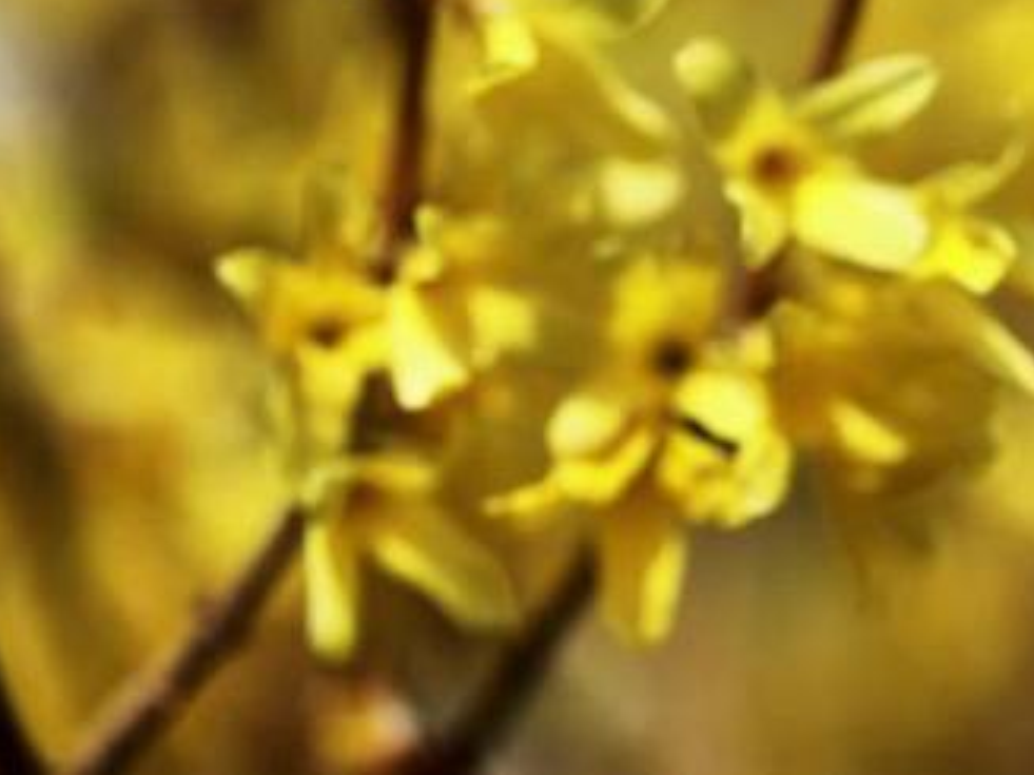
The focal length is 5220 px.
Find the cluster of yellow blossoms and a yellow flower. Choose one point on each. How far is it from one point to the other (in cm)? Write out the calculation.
Cluster of yellow blossoms: at (668, 295), depth ~ 39.5 cm
Yellow flower: at (662, 438), depth ~ 39.5 cm
Difference across the image ~ 1.1 cm
Depth difference = 39.5 - 39.5 = 0.0 cm
Straight-line distance = sqrt(difference across the image**2 + depth difference**2) = sqrt(1.1**2 + 0.0**2) = 1.1 cm
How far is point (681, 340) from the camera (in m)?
0.396
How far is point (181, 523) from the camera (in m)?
0.577
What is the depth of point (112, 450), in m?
0.565
